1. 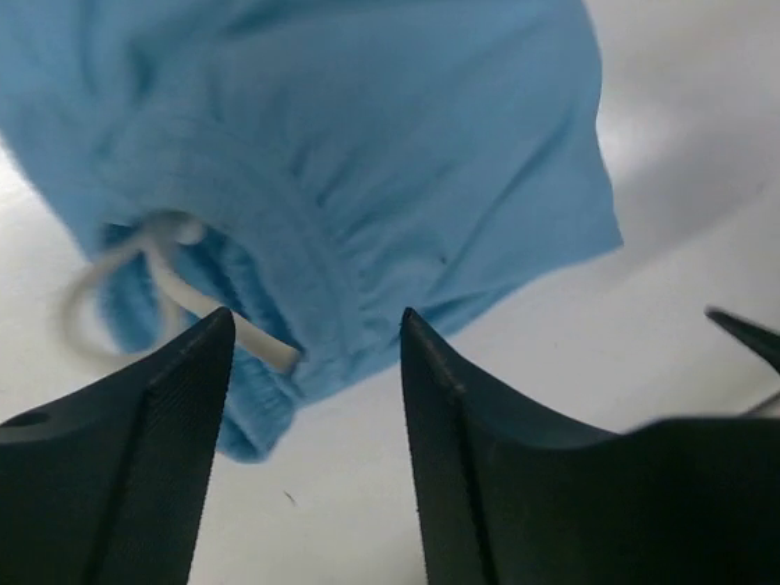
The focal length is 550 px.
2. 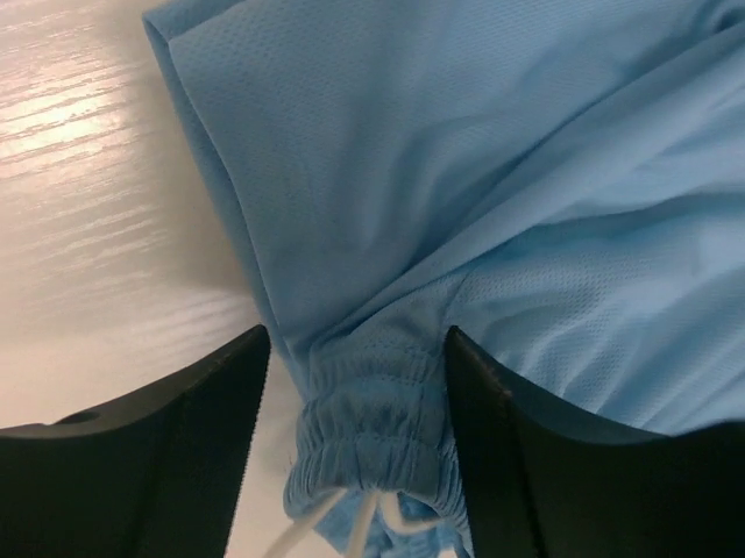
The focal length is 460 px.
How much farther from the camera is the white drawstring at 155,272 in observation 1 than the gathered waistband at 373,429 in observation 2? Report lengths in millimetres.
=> 111
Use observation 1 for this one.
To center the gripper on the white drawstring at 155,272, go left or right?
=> left
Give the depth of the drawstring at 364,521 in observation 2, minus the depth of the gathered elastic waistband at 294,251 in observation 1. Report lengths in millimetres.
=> -108
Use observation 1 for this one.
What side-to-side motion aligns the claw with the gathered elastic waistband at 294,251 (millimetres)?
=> 14 to the left
